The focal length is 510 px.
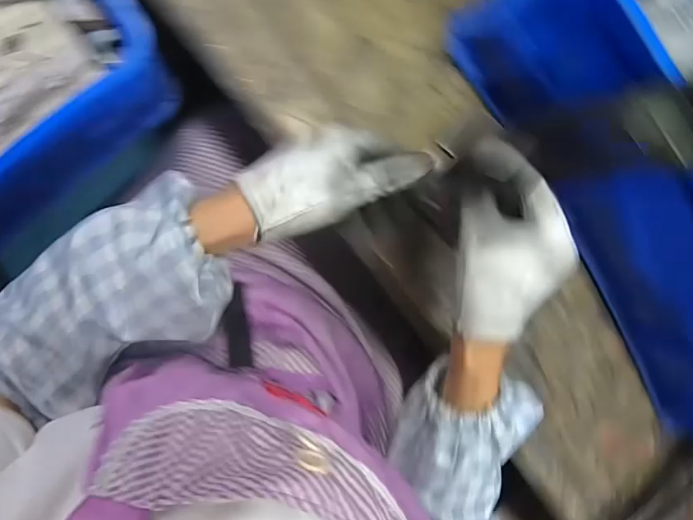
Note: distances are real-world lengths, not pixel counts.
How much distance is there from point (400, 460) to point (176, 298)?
0.710 ft

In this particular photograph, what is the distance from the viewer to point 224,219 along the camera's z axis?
29.7 centimetres

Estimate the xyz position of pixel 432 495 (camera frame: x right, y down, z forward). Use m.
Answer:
(0.069, 0.188, 0.371)

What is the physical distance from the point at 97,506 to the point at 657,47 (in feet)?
1.147

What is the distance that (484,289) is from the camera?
0.933ft

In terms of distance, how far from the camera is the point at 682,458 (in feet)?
1.619

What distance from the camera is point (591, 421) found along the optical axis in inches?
18.18

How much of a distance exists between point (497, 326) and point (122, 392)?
8.98 inches

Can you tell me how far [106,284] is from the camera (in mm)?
291

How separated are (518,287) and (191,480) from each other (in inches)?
8.06

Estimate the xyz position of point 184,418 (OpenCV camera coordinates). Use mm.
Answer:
(-90, 86, 260)

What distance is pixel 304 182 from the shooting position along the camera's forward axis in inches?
11.71

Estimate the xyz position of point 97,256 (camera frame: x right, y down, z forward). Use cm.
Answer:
(-15.5, -0.5, 29.0)

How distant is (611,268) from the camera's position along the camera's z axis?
16.50 inches

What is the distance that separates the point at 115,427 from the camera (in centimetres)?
23.8

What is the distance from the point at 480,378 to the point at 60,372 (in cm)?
27.5

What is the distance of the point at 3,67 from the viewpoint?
39.5 centimetres
